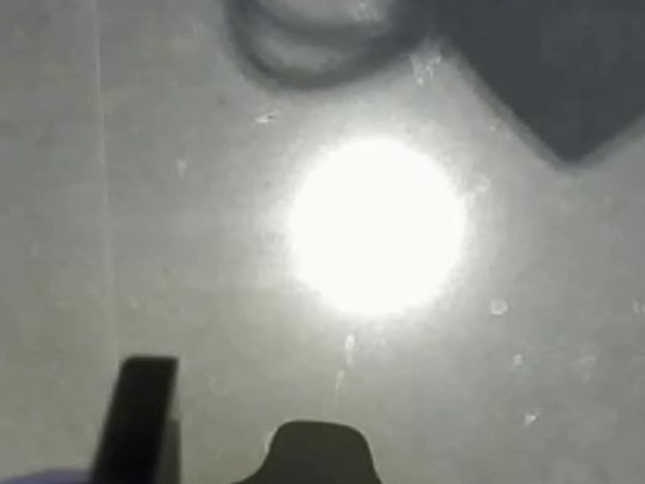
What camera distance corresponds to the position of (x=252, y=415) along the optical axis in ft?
1.440

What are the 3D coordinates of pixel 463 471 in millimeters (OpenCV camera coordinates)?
(51, 85, 435)

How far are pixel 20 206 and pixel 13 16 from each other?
0.222 feet

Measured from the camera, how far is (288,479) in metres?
0.443

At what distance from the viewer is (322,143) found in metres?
0.415

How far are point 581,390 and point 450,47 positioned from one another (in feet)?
0.425

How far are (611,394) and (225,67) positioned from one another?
17.8 centimetres

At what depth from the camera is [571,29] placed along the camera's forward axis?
1.305 ft

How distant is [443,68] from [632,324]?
0.111 metres

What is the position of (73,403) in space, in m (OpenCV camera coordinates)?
(-0.095, 0.062, 0.446)

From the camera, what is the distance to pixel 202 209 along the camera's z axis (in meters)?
0.424

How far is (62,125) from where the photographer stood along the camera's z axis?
423 mm

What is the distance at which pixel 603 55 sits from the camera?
39.8cm

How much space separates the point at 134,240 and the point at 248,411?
76 mm

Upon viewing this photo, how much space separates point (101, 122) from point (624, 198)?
0.184 m

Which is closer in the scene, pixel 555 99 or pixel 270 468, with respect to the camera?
pixel 555 99

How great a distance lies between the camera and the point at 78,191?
42.8cm

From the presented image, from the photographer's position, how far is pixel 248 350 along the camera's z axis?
433mm

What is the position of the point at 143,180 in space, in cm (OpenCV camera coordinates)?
(-6.5, -2.2, 42.4)
